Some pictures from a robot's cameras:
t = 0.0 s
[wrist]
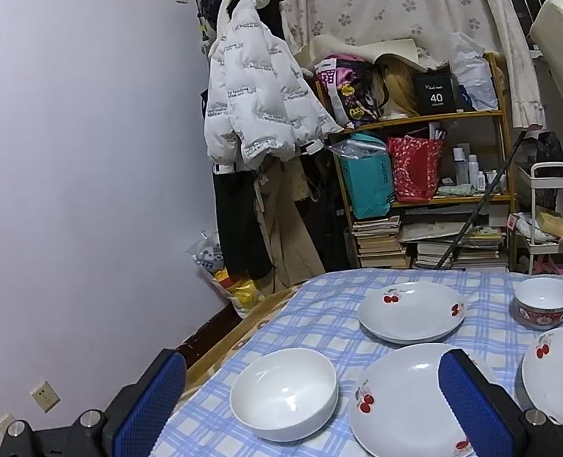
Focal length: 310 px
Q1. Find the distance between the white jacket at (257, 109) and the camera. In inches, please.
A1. 36 inches

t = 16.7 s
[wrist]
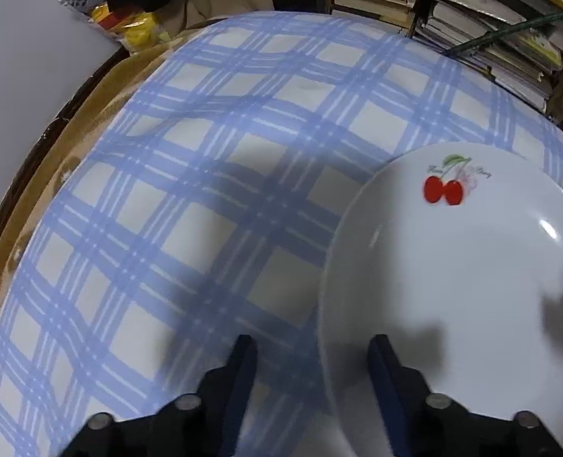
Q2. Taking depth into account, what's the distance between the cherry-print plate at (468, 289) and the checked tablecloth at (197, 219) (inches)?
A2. 6 inches

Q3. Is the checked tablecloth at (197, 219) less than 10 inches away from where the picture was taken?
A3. yes

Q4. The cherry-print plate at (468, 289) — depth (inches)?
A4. 5 inches

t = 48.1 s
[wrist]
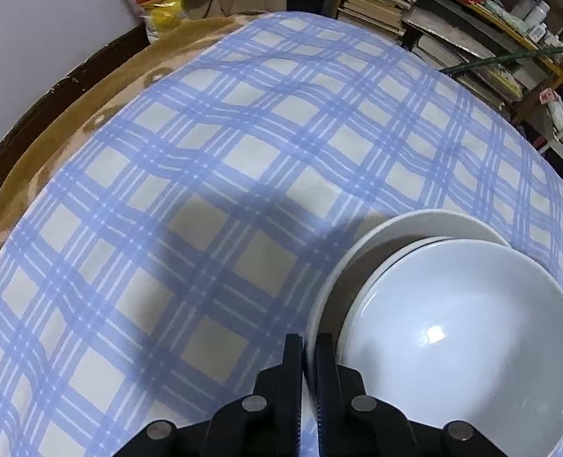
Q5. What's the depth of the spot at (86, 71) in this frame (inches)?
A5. 30 inches

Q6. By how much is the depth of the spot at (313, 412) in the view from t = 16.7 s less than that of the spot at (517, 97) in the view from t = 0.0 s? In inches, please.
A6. 25 inches

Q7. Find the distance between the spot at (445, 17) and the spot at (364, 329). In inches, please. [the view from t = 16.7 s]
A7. 32 inches

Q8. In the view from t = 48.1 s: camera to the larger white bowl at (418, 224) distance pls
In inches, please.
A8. 6 inches

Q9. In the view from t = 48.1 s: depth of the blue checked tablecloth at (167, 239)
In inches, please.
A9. 7 inches

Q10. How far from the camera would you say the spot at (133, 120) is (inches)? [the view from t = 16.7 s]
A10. 8 inches

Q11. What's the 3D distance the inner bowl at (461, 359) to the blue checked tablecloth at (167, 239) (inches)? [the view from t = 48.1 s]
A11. 7 inches

